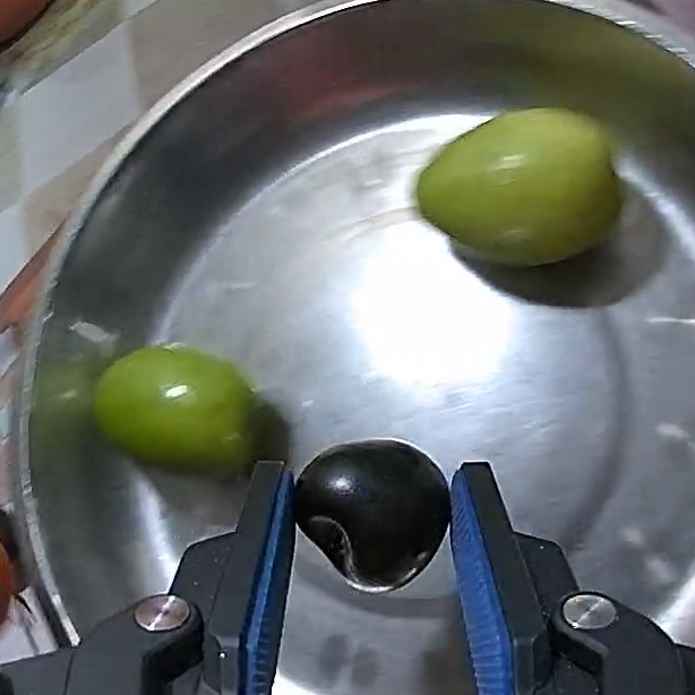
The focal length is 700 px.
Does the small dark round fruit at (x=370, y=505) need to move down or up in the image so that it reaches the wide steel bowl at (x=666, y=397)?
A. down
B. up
B
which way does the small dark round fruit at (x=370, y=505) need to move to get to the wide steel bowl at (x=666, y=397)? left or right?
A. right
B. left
A
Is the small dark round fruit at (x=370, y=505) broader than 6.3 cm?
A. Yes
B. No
B
